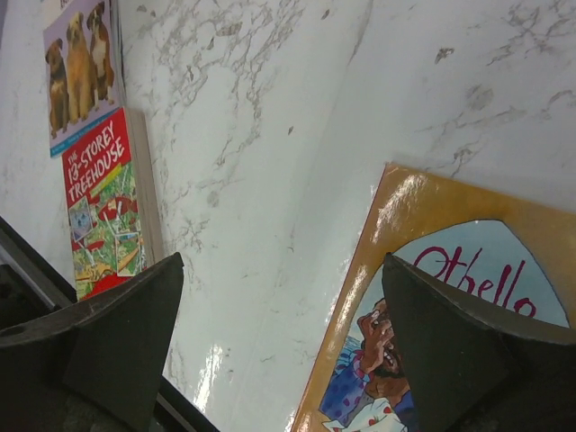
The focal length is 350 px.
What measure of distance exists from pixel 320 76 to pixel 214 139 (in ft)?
0.330

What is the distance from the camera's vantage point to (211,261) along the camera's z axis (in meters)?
0.284

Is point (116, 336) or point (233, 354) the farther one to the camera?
point (233, 354)

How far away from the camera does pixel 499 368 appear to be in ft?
0.225

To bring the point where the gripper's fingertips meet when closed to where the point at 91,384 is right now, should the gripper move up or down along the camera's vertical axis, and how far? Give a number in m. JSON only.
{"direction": "down", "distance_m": 0.018}

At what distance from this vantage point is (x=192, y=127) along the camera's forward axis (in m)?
0.299

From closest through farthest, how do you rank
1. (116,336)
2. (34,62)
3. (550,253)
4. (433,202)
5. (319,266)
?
1. (116,336)
2. (550,253)
3. (433,202)
4. (319,266)
5. (34,62)

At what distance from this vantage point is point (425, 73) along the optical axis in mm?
197

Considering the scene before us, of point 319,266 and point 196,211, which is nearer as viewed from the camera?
point 319,266

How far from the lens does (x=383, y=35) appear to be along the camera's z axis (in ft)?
0.691

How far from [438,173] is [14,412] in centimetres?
19.5

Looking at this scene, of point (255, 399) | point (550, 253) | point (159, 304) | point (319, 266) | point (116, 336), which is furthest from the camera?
point (255, 399)

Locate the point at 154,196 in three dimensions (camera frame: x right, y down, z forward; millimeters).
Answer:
(-121, -19, 321)

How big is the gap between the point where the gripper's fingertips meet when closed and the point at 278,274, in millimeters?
102

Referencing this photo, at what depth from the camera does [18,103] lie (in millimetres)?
490

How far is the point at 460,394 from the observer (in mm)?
84

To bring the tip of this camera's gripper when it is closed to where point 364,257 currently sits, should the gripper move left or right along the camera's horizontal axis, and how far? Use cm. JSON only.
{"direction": "right", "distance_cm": 4.9}

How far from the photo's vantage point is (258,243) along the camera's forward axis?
0.258 m

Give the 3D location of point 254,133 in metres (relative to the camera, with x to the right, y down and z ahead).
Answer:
(-0.024, -0.062, 0.262)

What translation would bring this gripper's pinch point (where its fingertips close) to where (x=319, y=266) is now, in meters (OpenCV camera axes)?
(0.024, 0.012, 0.082)

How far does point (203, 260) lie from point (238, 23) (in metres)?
0.190

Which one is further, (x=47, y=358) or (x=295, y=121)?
(x=295, y=121)

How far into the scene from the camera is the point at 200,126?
294mm

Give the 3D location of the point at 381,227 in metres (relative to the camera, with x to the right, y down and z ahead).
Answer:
(0.055, 0.006, 0.206)

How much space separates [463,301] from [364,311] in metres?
0.120

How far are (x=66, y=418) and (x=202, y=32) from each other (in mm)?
298

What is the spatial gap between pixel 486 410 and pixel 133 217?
11.68 inches
